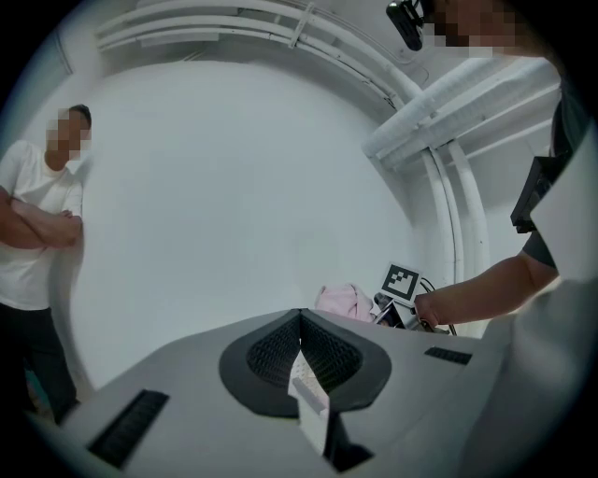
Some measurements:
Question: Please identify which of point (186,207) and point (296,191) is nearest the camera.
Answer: point (186,207)

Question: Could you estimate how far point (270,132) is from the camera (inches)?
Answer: 22.0 inches

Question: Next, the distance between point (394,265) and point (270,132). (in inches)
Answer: 28.1 inches

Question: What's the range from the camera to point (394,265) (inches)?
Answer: 8.0 inches

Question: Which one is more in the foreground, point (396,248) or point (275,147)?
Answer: point (275,147)

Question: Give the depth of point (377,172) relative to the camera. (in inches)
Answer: 33.3 inches

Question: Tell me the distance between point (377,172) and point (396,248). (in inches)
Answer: 20.9 inches

